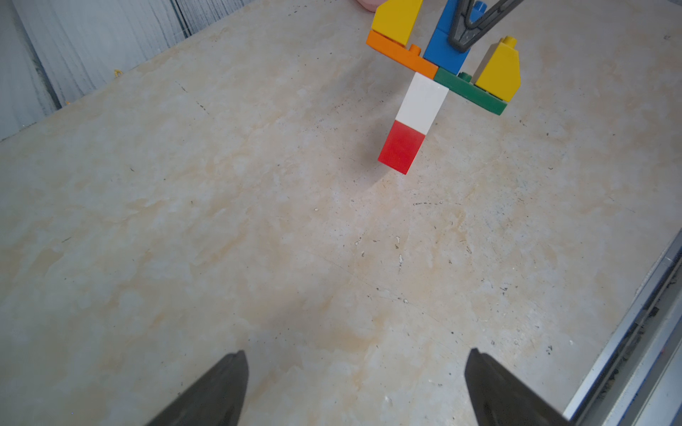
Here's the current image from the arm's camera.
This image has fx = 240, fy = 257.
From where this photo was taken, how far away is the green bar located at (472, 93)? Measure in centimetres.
18.3cm.
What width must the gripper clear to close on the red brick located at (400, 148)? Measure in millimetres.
33mm.
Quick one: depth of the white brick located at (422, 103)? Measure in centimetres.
21.4cm.
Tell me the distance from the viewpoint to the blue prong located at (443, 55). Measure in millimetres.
175mm.
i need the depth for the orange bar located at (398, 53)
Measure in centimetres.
17.6cm.
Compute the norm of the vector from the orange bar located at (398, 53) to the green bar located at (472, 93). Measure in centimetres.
6.3cm.
